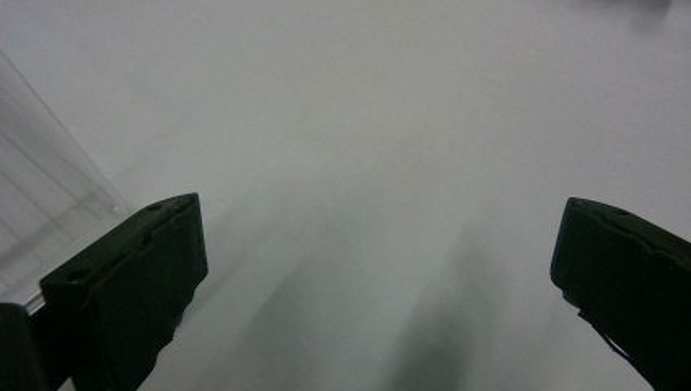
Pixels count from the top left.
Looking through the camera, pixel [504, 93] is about 18.7 cm away.
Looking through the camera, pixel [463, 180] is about 15.3 cm away.
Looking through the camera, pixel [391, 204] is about 14.3 cm away.
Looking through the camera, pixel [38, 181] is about 13.7 cm away.
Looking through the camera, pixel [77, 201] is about 13.3 cm away.
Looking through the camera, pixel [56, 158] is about 14.3 cm away.
